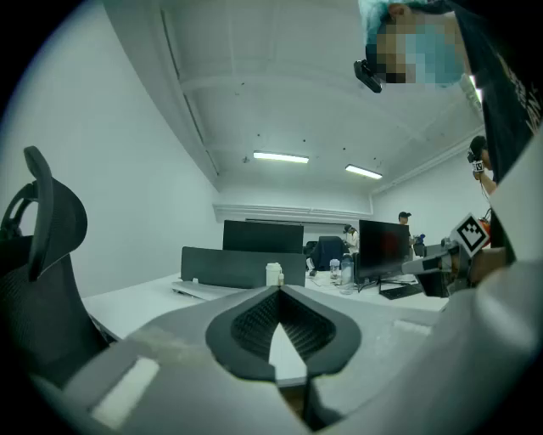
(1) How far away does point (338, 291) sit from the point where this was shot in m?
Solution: 0.73 m
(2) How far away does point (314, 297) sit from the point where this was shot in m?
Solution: 0.08 m
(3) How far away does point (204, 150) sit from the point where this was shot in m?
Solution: 2.68 m
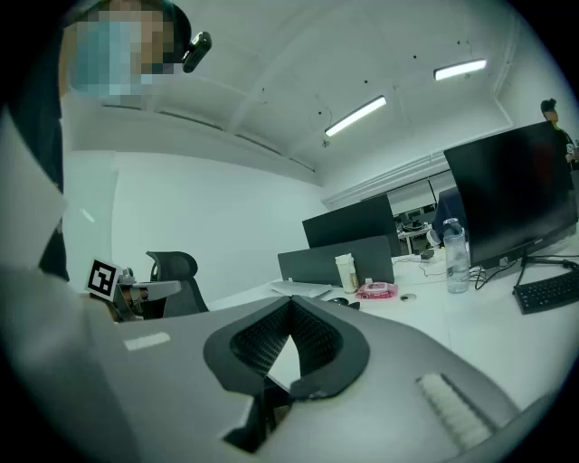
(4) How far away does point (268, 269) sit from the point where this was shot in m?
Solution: 1.98 m
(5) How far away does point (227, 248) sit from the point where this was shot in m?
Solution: 1.69 m
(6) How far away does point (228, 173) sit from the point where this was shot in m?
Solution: 2.03 m
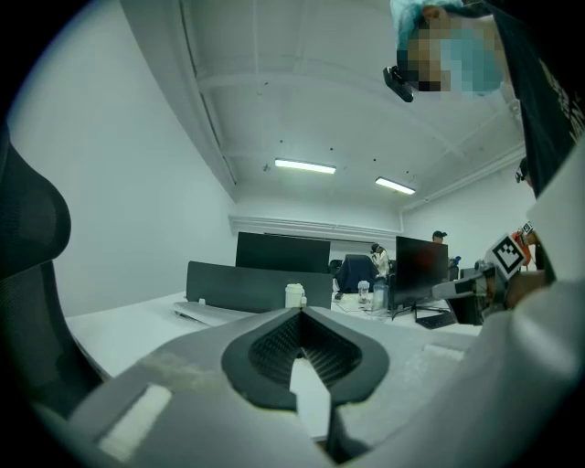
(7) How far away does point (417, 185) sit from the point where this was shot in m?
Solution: 2.88 m
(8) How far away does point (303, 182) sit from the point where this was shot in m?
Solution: 3.64 m
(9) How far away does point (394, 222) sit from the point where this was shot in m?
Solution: 3.54 m
